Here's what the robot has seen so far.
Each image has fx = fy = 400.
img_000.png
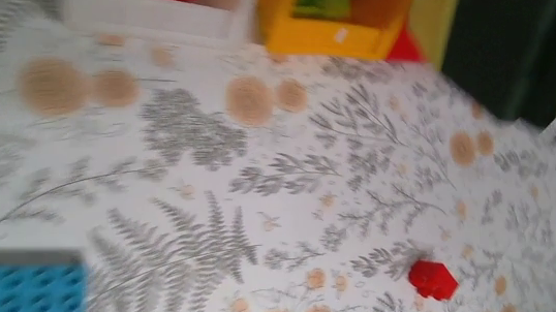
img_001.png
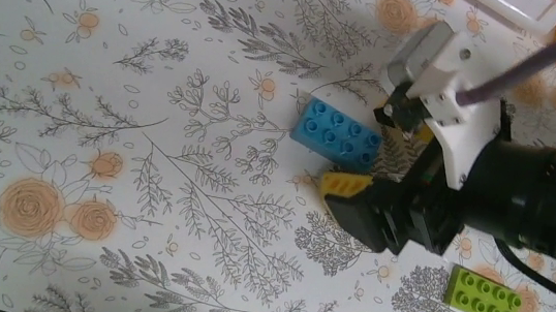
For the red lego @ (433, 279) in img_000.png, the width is forty-six millimetres.
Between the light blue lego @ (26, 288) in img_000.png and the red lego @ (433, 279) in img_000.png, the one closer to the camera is the light blue lego.
